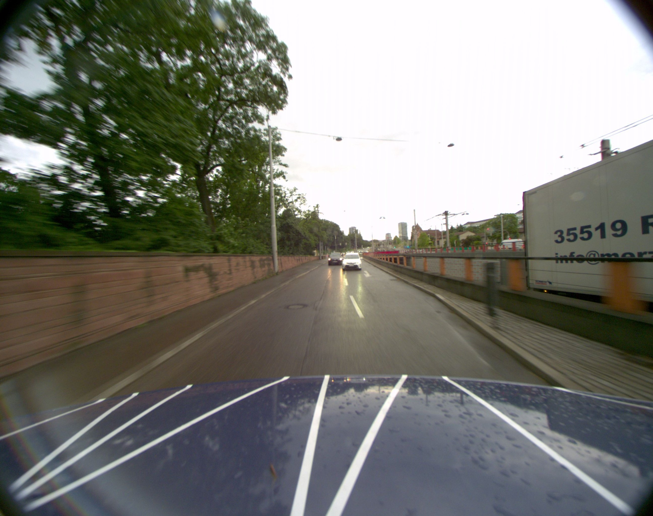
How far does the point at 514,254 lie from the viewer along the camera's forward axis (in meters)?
7.32

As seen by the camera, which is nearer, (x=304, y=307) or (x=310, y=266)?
(x=304, y=307)

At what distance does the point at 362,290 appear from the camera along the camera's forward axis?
412 inches

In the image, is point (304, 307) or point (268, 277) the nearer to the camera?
point (304, 307)

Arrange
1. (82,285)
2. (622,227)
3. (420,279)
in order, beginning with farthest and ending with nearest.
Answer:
(420,279) > (622,227) > (82,285)

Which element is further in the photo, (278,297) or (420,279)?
(420,279)

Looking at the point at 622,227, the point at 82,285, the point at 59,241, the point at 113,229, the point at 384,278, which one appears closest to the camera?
the point at 82,285

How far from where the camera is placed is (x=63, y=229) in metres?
7.82

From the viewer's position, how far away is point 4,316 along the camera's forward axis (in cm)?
298

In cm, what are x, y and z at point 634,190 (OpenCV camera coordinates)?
(570, -131, 427)

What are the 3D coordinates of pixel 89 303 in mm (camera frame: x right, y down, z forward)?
(-4197, 755, 4034)

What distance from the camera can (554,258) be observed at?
5909mm

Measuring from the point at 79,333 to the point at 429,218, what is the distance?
47.3m

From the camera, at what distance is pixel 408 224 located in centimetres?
5923

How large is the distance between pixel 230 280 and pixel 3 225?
629 cm

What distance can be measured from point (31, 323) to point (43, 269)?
0.79m

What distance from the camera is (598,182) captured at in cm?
486

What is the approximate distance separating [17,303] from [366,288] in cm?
995

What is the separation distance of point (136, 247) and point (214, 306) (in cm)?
279

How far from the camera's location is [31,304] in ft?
10.7

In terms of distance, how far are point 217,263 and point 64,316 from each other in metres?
5.33

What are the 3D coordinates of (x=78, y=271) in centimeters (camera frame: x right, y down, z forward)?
(-426, 19, 391)

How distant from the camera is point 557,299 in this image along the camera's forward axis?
643 cm
